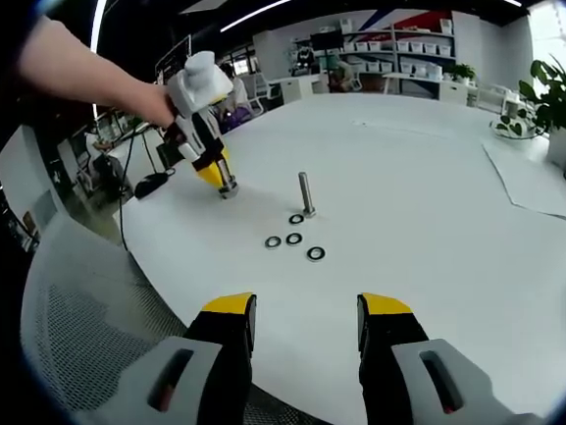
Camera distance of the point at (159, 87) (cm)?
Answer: Around 21.8 cm
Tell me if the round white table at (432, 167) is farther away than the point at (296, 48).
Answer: No
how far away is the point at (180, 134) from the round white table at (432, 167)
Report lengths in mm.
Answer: Around 409 mm
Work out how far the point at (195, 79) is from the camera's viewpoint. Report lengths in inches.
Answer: Around 7.9 in
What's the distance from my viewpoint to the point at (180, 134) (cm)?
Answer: Around 25.1 cm
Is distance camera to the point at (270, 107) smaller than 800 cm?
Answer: Yes
